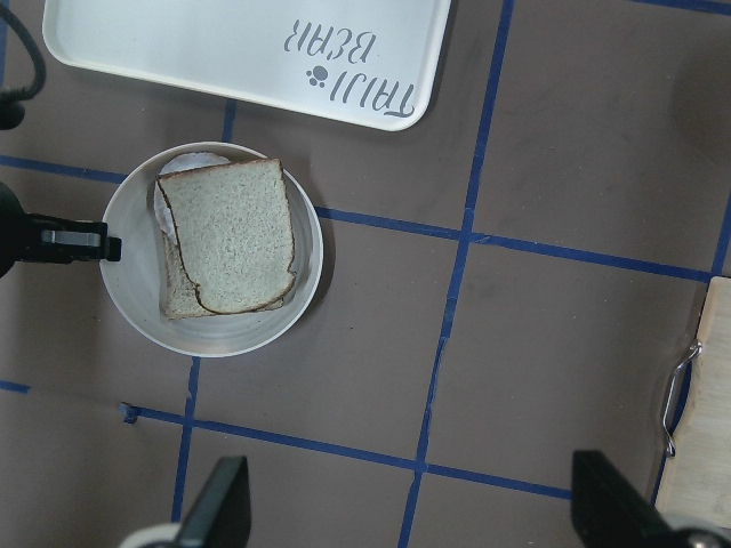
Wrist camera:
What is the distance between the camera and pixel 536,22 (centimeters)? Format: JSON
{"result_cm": 48.8}

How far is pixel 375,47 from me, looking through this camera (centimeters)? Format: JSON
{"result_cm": 49.9}

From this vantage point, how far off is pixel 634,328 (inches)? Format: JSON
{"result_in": 20.2}

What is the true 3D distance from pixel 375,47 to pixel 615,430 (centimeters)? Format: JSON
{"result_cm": 44.0}

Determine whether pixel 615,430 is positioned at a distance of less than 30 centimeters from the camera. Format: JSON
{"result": false}

